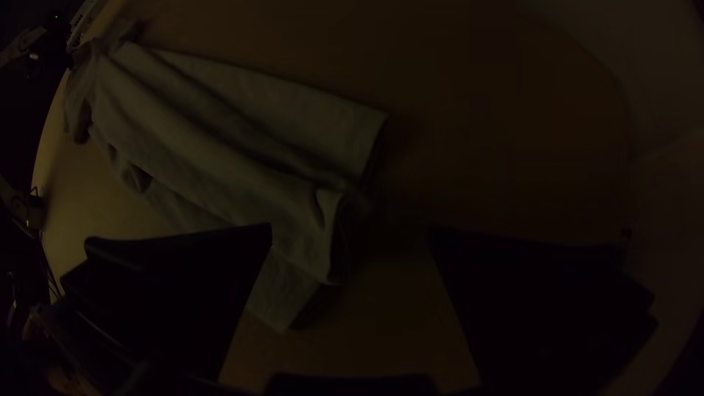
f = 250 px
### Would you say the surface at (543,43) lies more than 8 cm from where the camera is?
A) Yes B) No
A

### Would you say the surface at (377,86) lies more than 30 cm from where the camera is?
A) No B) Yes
A

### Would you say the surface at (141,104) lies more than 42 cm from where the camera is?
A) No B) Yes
A

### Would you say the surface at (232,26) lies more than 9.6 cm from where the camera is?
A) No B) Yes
B

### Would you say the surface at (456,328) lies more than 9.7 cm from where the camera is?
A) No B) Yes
B

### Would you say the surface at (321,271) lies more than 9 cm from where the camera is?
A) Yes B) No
A

